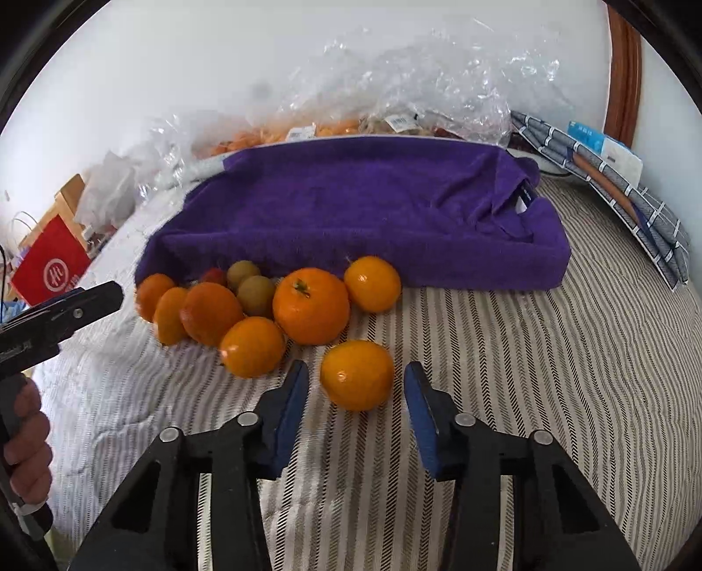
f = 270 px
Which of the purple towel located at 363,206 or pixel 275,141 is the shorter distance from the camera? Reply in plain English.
The purple towel located at 363,206 is in front.
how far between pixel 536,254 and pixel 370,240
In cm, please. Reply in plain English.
It's about 10.3 cm.
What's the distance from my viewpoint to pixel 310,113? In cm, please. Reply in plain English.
It's about 37.7 cm away.
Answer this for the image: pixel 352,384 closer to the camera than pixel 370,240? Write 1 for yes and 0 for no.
1
